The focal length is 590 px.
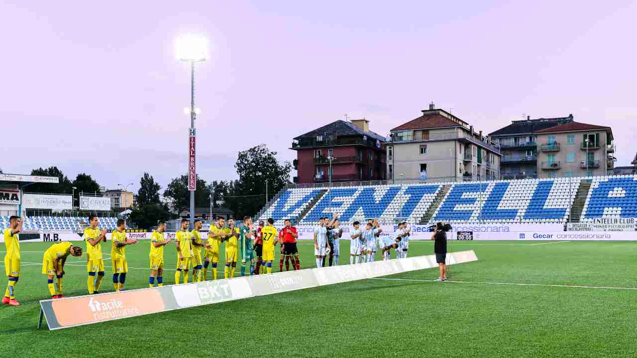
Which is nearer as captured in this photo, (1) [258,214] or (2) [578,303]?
(2) [578,303]

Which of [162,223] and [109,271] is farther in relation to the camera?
[109,271]

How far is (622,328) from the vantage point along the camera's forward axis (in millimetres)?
10289

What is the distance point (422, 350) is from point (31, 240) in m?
54.6

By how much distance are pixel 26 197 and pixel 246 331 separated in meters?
76.0

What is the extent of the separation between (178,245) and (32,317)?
4.98 m

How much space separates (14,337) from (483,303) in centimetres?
955

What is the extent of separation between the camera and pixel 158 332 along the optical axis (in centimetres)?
1027

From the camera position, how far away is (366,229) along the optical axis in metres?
25.4

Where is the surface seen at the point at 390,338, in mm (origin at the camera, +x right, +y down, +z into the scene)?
(1186, 2621, 9688)

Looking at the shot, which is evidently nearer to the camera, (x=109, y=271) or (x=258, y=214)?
(x=109, y=271)

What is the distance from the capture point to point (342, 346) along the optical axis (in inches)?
360

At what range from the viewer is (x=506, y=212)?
6191 centimetres

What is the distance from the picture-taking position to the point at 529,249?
36.1 metres

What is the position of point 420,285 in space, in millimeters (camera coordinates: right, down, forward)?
(2972, 3102, 17188)

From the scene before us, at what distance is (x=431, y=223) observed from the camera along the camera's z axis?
59344 millimetres

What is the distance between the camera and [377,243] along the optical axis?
40.4 metres

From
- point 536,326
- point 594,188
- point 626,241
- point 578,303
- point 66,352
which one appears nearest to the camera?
point 66,352

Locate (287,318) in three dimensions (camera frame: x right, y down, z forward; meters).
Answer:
(-0.61, 2.75, 11.67)

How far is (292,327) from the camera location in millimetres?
10742

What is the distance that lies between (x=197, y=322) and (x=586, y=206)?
5539 centimetres

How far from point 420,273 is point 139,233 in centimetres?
4777

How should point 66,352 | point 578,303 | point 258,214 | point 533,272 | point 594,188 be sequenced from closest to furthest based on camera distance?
1. point 66,352
2. point 578,303
3. point 533,272
4. point 594,188
5. point 258,214
